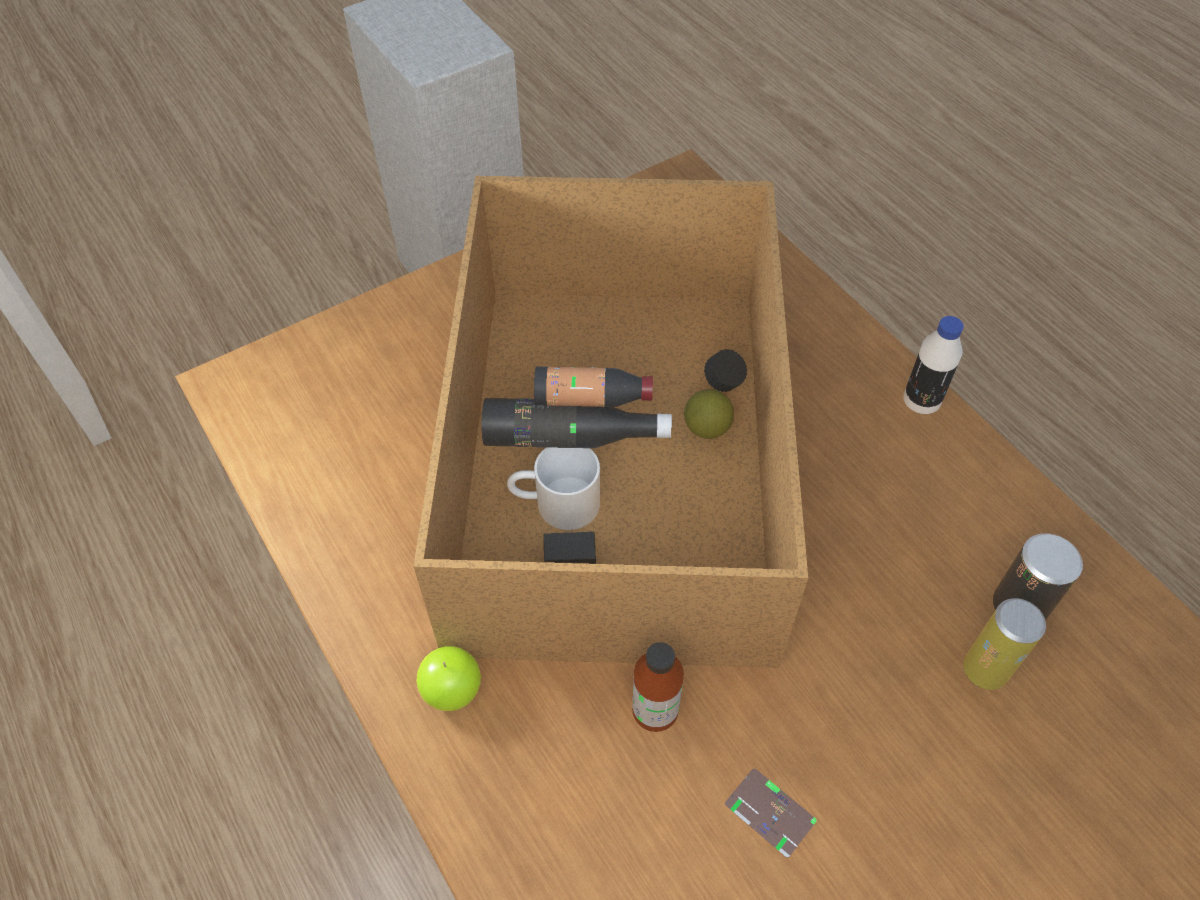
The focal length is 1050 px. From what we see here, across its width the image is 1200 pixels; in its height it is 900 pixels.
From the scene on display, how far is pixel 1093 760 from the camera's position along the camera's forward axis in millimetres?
1173

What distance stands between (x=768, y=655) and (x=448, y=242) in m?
1.498

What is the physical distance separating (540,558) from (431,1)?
1450mm

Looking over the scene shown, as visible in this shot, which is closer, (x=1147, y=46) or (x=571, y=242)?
(x=571, y=242)

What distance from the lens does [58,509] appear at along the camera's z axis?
2.371 metres

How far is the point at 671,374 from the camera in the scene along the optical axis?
1.496 meters

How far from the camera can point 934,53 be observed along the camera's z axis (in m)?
3.348

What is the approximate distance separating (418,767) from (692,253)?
31.19 inches

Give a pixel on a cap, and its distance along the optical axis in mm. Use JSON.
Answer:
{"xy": [725, 370], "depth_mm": 1390}

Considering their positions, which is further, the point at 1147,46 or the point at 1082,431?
the point at 1147,46

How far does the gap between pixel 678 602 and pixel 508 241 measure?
0.638 m

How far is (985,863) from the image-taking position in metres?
1.110

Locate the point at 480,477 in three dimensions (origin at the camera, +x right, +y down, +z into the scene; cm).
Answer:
(-15.8, 3.6, 139.5)

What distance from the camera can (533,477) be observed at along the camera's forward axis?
1.314 meters

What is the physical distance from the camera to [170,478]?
7.934ft

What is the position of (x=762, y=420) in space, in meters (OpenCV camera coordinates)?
(0.213, -0.039, 1.382)

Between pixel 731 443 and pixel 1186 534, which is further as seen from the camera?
pixel 1186 534

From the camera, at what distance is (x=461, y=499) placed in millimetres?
1313
